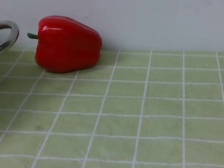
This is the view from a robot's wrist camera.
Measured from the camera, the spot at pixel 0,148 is 396 millimetres away.
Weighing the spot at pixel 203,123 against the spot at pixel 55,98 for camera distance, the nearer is the spot at pixel 203,123.
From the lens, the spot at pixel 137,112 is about 436 millimetres away.
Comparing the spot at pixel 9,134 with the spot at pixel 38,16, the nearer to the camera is the spot at pixel 9,134.
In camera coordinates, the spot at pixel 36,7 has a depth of 559 millimetres.
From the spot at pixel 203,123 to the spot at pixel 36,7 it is 288 millimetres.
